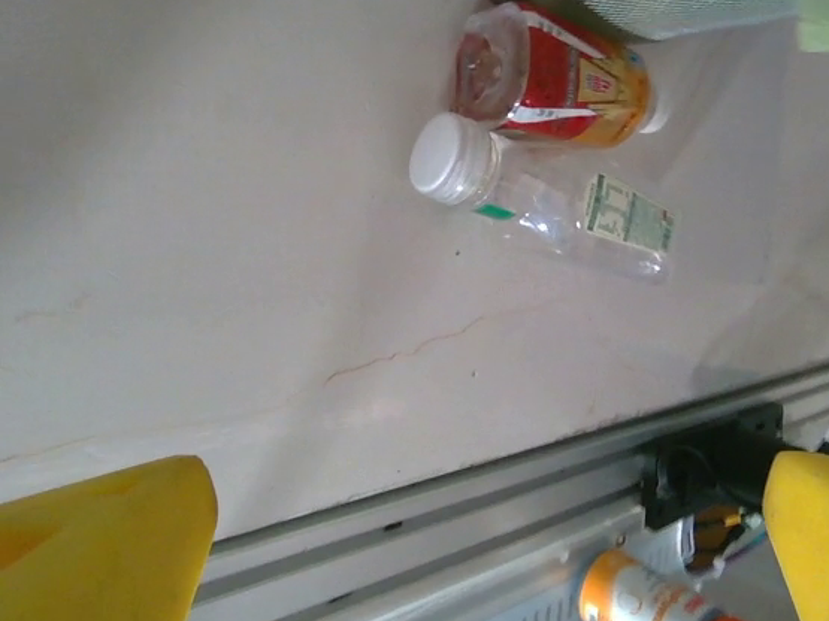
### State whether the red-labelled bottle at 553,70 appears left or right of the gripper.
Right

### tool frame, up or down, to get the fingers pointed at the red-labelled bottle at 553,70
Up

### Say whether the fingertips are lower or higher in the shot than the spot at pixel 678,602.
Higher

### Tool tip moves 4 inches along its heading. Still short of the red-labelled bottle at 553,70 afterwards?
Yes

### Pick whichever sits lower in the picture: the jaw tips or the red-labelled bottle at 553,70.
The jaw tips

